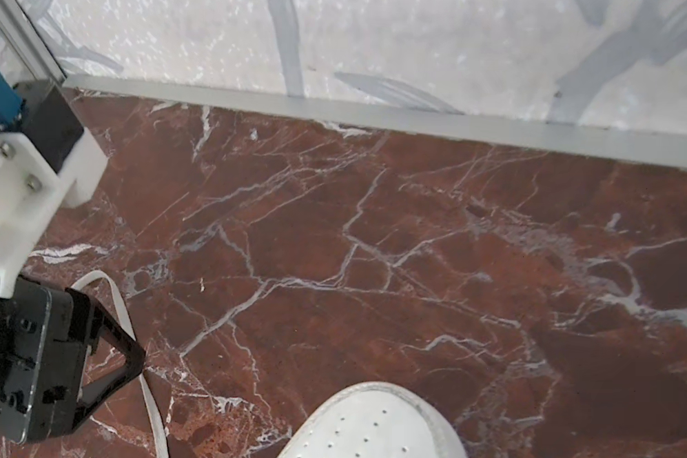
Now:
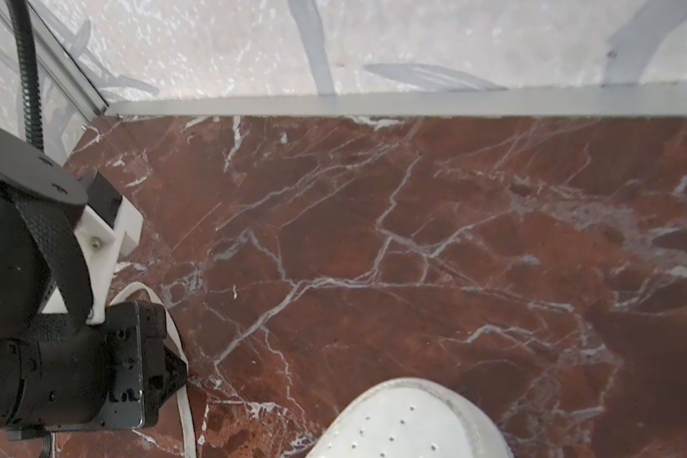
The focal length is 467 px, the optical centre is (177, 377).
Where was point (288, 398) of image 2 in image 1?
[254, 394]
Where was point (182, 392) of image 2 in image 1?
[141, 382]
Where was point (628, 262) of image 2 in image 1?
[567, 286]
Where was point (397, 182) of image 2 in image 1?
[364, 191]
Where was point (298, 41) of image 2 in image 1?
[272, 38]
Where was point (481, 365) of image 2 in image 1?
[437, 372]
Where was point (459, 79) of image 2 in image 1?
[422, 99]
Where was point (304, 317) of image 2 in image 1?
[272, 315]
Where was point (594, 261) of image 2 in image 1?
[538, 283]
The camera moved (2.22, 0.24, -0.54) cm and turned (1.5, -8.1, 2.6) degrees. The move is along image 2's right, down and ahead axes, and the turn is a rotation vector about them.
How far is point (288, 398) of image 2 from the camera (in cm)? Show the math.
In image 1: (254, 394)
Lens distortion: small
With the camera's turn undone = (254, 394) rotated by (-1.5, 8.1, -2.6) degrees = (325, 402)
Parallax in x = 325 − 288 = 37 px
Pixels from centre = 325 − 177 = 148 px
Depth = (focal length × move right − pixels from centre × move ahead) / parallax = (467 × 2.22 − 148 × (-0.54)) / 37 = (1036.74 − (-79.92)) / 37 = 1116.66 / 37 = 30.2 cm
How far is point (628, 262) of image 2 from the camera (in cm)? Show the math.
In image 1: (567, 286)
Lens distortion: small
With the camera's turn undone = (567, 286) rotated by (-1.5, 8.1, -2.6) degrees = (687, 265)
Parallax in x = 687 − 628 = 59 px
Pixels from centre = 687 − 177 = 510 px
Depth = (focal length × move right − pixels from centre × move ahead) / parallax = (467 × 2.22 − 510 × (-0.54)) / 59 = (1036.74 − (-275.4)) / 59 = 1312.14 / 59 = 22.2 cm
